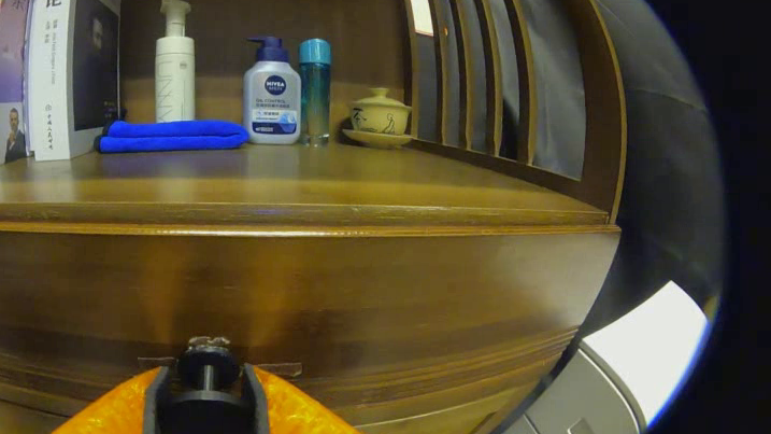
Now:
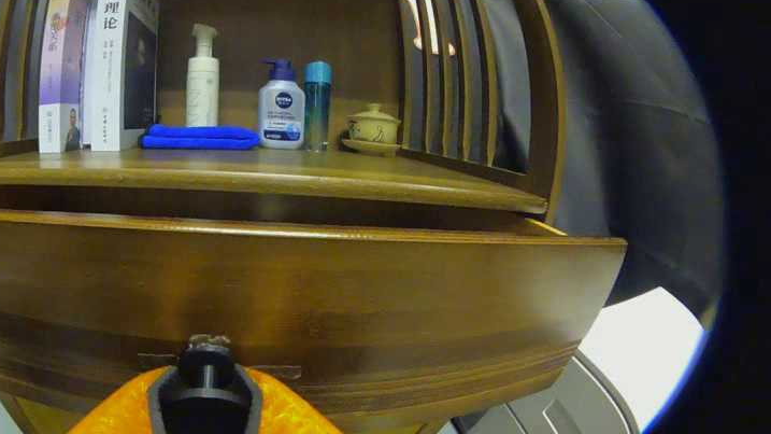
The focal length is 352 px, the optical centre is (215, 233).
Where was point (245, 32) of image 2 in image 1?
[226, 7]
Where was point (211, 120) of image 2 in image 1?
[187, 112]
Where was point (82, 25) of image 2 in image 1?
[24, 7]
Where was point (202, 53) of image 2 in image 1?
[173, 32]
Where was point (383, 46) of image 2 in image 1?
[385, 23]
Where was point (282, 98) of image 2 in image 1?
[273, 83]
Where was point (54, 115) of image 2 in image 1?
out of view
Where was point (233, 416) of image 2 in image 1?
on the gripper
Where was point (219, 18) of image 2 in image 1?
out of view
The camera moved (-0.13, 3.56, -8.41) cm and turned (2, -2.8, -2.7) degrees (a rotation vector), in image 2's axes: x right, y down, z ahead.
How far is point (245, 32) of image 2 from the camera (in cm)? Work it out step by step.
Match in image 1: (226, 7)
Lens distortion: too large to triangulate
Depth ≈ 48.3 cm
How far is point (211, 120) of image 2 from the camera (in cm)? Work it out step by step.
Match in image 1: (187, 112)
Lens distortion: too large to triangulate
Depth ≈ 44.1 cm
